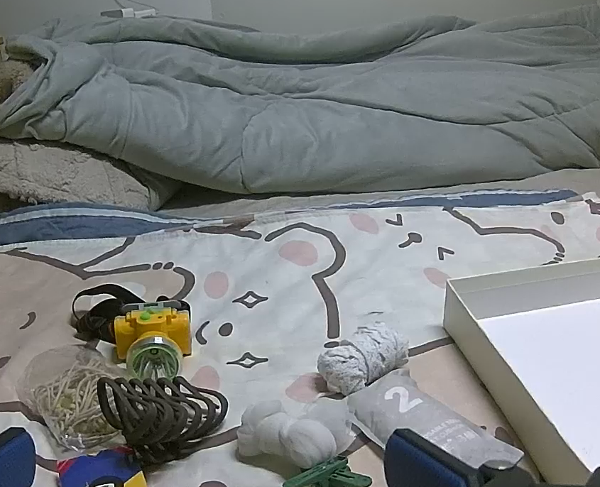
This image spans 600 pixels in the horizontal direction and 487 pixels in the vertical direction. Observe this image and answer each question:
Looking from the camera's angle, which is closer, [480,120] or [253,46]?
[480,120]

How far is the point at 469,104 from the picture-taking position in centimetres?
92.1

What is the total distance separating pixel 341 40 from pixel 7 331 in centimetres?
92.2

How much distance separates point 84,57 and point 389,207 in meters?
0.53

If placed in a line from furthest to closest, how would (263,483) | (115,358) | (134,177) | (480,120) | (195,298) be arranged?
(480,120) → (134,177) → (195,298) → (115,358) → (263,483)

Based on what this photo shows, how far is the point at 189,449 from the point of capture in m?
0.37

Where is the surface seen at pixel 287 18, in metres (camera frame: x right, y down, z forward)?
(-0.013, -0.576, 1.276)

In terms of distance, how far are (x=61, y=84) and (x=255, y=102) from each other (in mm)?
339

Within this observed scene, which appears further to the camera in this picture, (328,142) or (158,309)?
(328,142)

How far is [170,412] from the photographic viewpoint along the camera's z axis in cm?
33.9

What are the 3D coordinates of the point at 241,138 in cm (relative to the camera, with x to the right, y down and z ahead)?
(-9.2, -17.1, 84.7)

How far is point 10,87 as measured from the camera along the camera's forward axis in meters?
0.75

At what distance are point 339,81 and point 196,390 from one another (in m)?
0.72

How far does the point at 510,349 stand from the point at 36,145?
69.2 centimetres

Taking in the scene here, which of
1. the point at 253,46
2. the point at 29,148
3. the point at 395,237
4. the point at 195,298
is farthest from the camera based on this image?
the point at 253,46

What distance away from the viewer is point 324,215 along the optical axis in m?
0.69

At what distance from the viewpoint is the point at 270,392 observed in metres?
0.43

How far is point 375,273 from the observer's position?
1.954 ft

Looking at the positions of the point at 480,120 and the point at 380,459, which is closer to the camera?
the point at 380,459

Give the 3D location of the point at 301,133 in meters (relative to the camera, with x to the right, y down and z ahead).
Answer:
(0.006, -0.183, 0.868)

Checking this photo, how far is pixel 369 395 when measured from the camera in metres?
0.40

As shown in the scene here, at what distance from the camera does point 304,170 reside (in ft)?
2.79

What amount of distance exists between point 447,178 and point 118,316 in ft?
2.01
